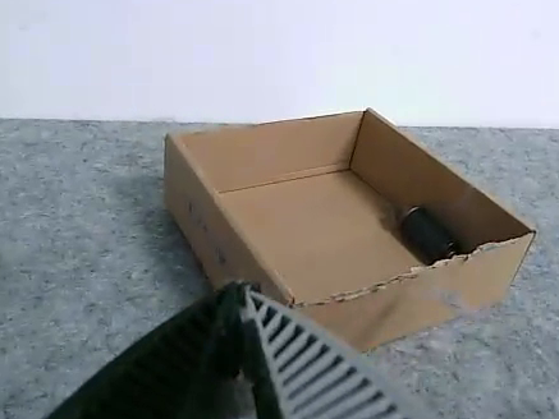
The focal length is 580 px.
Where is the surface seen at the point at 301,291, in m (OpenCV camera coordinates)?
(0.012, 0.045, 0.313)

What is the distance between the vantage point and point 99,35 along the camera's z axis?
0.421m

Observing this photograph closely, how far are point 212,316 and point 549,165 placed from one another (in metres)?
0.437

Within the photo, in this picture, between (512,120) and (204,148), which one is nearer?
(204,148)

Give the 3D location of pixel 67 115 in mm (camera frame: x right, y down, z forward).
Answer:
(-166, -73, 451)

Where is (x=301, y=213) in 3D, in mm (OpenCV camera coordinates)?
(14, 3, 374)

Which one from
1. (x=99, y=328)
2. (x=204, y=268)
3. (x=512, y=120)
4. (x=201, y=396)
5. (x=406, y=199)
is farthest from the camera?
(x=512, y=120)

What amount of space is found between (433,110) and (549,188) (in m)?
0.122

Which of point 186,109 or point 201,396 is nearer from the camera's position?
point 201,396

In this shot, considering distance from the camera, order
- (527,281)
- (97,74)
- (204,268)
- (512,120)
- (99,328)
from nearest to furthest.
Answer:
(99,328), (204,268), (527,281), (97,74), (512,120)

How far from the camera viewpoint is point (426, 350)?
290 mm

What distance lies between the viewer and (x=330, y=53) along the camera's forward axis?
46.4 centimetres

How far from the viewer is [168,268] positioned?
12.52 inches

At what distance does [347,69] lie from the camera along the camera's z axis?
0.475m

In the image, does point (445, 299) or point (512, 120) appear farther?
point (512, 120)

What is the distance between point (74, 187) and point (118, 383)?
0.969ft

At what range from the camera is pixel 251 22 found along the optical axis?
0.438 meters

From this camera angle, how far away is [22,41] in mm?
412

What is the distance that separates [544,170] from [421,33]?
0.150 meters

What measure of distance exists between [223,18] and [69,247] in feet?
0.691

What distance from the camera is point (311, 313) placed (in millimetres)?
241

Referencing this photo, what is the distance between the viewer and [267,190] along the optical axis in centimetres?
39.2

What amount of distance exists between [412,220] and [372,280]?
52 mm
